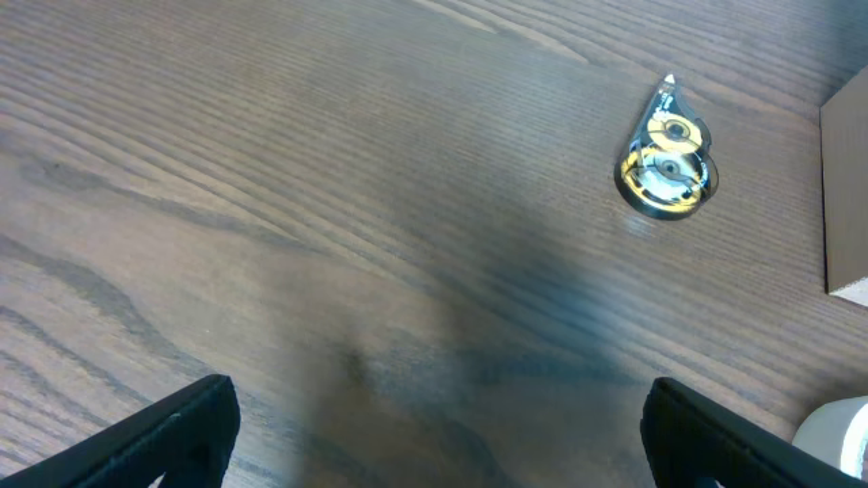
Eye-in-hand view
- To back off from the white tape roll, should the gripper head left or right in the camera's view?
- left
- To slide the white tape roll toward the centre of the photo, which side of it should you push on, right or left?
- right
